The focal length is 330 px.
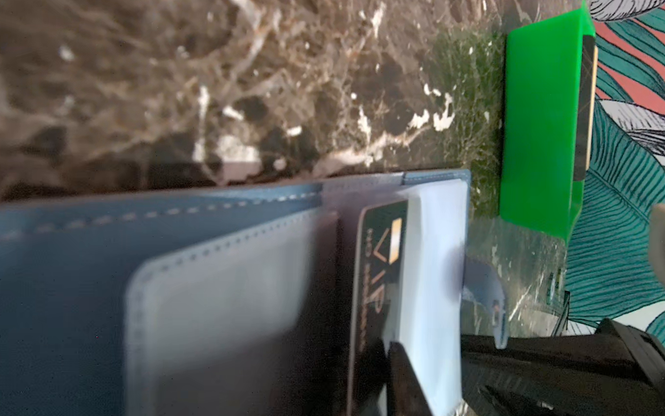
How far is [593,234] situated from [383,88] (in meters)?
0.695

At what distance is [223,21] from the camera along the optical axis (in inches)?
2.48

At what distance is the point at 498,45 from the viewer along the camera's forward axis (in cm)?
17.5

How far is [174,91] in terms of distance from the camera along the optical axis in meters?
0.059

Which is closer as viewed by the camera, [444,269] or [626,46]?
[444,269]

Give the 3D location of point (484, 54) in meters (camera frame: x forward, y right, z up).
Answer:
(0.163, 0.082, 0.078)

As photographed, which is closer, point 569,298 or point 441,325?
point 441,325

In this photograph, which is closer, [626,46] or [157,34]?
[157,34]

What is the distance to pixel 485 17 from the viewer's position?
157 mm

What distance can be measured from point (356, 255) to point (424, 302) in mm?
53

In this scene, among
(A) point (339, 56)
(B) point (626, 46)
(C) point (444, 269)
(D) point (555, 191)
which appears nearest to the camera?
(A) point (339, 56)

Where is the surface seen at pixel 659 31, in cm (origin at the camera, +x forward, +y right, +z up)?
(49.0, 57.2, 28.6)

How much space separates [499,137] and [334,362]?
169mm

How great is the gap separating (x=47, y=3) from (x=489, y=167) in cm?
19.5

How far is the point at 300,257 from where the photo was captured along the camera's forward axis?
78mm

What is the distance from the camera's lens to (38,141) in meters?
0.049

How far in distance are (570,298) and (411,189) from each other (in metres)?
0.705

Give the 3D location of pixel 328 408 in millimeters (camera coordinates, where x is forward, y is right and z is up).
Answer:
(74, 0, -39)

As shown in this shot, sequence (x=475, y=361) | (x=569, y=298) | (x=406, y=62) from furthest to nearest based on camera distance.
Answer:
(x=569, y=298) > (x=475, y=361) > (x=406, y=62)

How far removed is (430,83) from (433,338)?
0.093m

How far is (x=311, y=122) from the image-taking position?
0.083 m

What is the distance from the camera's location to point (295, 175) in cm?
8.1

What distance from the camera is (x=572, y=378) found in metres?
0.137
